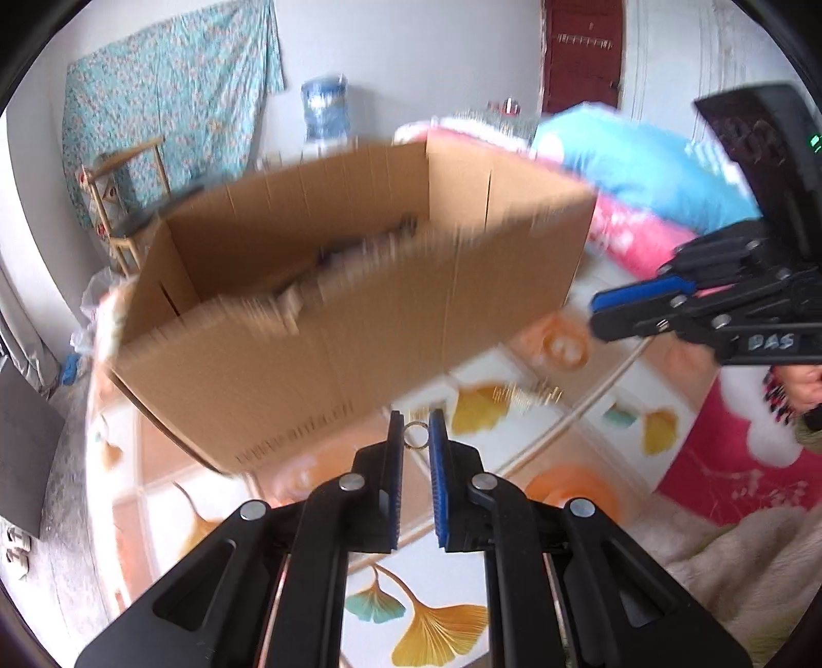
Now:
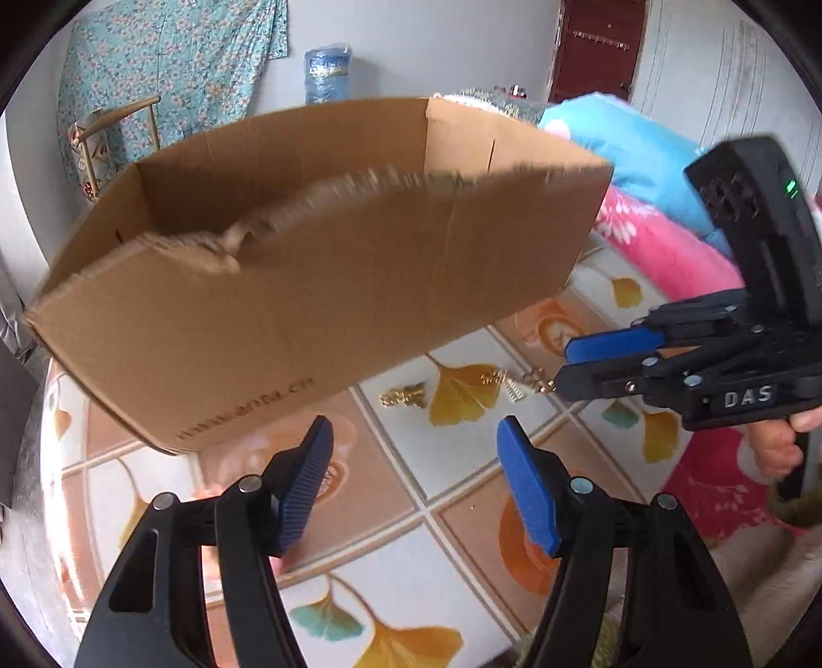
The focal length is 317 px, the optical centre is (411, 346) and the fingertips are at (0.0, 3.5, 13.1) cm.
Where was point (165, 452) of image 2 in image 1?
[224, 475]
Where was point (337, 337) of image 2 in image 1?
[374, 368]
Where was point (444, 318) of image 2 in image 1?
[458, 345]
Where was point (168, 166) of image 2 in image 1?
[194, 221]
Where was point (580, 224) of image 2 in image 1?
[571, 249]
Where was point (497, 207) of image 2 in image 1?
[495, 251]
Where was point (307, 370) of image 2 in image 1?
[348, 398]
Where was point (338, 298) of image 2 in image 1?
[374, 339]
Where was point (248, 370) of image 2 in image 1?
[303, 400]
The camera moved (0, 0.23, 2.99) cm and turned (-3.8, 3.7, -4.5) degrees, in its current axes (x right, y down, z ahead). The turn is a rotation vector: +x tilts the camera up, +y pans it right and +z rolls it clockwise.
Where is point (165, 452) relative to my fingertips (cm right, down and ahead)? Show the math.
Match in image 1: (224, 475)
Lens distortion: too large to triangulate
Depth by eye ≈ 11.9 cm
Right of the camera ≈ -12.6 cm
Down from the camera ≈ 5.5 cm
From the fingertips = (right, down, depth) − fingertips = (-12.6, 5.5, 11.9) − (0.0, 3.5, 13.1) = (-12.6, 2.0, -1.2) cm
Would the fingertips close on that exact spot? no
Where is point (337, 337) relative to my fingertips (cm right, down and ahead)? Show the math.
Match in image 1: (374, 368)
Lens distortion: too large to triangulate
Depth by eye ≈ 12.8 cm
Right of the camera = (x − centre x) × depth ÷ focal length = (337 − 411) × 12.8 ÷ 317 = -3.0 cm
Down from the camera = (y − centre y) × depth ÷ focal length = (337 − 346) × 12.8 ÷ 317 = -0.4 cm
From the fingertips = (right, down, depth) − fingertips = (-3.0, -0.4, 12.8) − (0.0, 3.5, 13.1) = (-3.0, -3.9, -0.3) cm
Would the fingertips close on that exact spot? no
